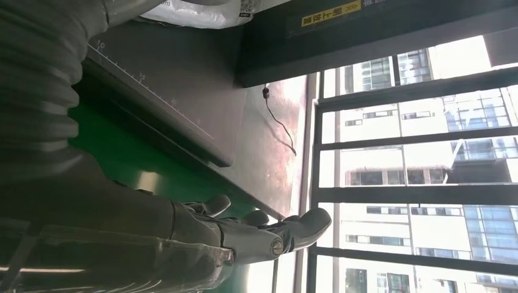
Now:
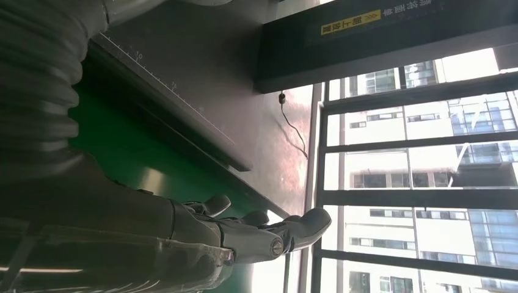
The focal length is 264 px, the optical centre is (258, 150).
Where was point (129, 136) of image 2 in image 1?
[101, 131]
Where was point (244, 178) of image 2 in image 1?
[226, 174]
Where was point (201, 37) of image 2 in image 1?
[174, 28]
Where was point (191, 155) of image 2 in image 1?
[169, 150]
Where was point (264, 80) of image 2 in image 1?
[245, 74]
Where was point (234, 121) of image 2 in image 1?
[212, 116]
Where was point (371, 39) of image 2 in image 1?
[351, 30]
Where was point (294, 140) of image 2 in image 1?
[281, 136]
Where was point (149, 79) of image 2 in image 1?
[115, 70]
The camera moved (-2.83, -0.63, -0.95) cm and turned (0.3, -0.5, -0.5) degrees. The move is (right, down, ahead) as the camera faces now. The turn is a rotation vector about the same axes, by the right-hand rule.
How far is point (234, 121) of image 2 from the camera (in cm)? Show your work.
In image 1: (212, 116)
Lens distortion: small
Corrected for the turn = (212, 116) rotated by (-0.3, 0.5, 0.5) degrees = (215, 117)
Disparity in x = 215 − 234 = -19 px
Pixels from centre = 215 − 258 = -43 px
Depth = (focal length × move right − pixels from centre × move ahead) / disparity = (264 × (-2.83) − (-43) × (-0.95)) / (-19) = (-747.12 − 40.85) / (-19) = -787.97 / (-19) = 41.5 cm
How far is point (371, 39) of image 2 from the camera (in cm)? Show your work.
In image 1: (351, 30)
Lens distortion: small
Corrected for the turn = (351, 30) rotated by (-0.3, 0.5, 0.5) degrees = (354, 32)
Disparity in x = 354 − 371 = -17 px
Pixels from centre = 354 − 258 = 96 px
Depth = (focal length × move right − pixels from centre × move ahead) / disparity = (264 × (-2.83) − 96 × (-0.95)) / (-17) = (-747.12 − (-91.2)) / (-17) = -655.92 / (-17) = 38.6 cm
